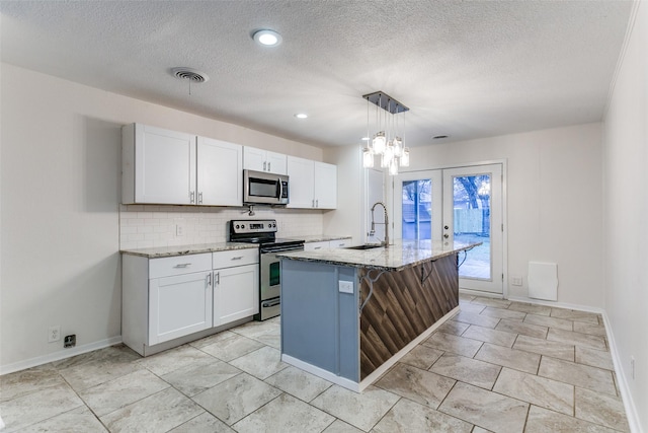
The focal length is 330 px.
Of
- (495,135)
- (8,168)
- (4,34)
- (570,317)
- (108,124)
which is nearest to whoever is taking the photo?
(4,34)

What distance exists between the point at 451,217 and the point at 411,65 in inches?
125

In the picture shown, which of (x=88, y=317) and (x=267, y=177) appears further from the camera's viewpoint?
(x=267, y=177)

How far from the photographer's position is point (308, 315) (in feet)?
8.49

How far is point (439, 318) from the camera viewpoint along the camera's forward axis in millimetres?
3652

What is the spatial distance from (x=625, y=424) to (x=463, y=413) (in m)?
0.90

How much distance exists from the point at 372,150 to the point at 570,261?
10.7ft

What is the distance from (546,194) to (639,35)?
3.01m

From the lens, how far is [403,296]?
9.59ft

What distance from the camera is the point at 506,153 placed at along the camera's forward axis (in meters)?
4.73

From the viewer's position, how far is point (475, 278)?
5051 millimetres

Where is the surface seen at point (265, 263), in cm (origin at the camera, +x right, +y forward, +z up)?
(-67, 384, -54)

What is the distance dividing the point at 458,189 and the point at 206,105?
379cm

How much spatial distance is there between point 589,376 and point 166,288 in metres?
3.47

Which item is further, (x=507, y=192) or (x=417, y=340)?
(x=507, y=192)

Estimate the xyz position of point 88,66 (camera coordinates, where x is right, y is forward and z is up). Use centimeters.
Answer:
(-184, 259, 117)

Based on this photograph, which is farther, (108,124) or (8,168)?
(108,124)

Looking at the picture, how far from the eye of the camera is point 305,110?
142 inches

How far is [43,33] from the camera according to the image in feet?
7.02

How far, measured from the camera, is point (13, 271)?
259 centimetres

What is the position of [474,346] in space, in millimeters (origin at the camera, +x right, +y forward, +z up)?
(1394, 3078, -1202)

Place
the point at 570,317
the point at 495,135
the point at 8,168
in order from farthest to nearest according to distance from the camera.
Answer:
the point at 495,135 → the point at 570,317 → the point at 8,168

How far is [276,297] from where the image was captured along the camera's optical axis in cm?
399
